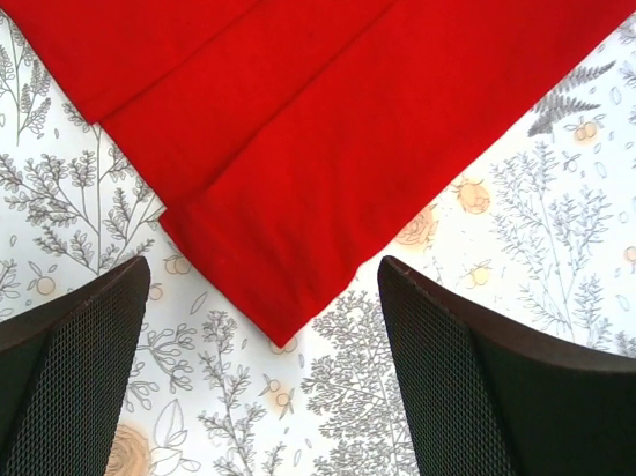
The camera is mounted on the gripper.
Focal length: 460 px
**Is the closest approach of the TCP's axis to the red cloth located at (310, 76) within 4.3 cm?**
Yes

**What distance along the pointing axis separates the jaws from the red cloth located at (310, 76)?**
12.9 cm.

